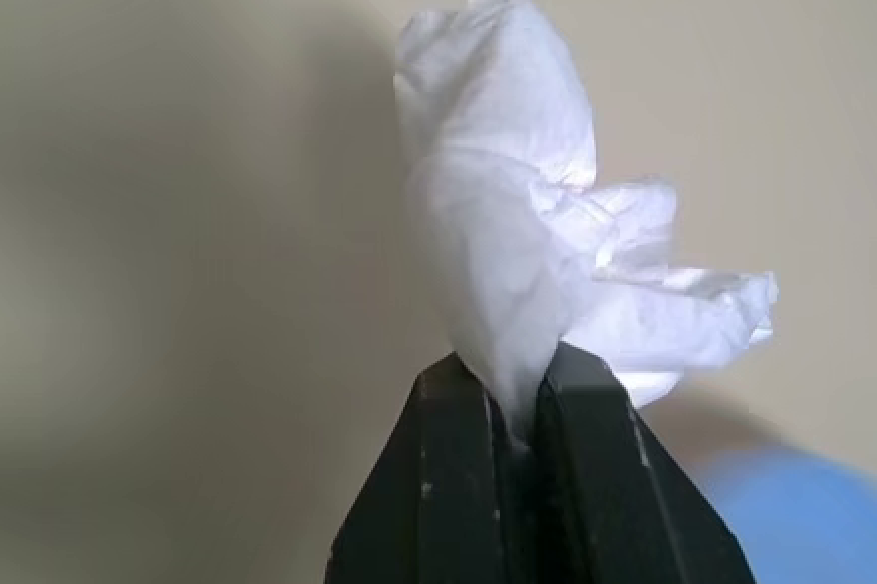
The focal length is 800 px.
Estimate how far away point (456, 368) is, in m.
0.081
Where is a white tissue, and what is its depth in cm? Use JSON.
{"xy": [518, 155], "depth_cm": 9.7}
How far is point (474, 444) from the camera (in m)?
0.069
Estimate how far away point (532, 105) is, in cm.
10.0
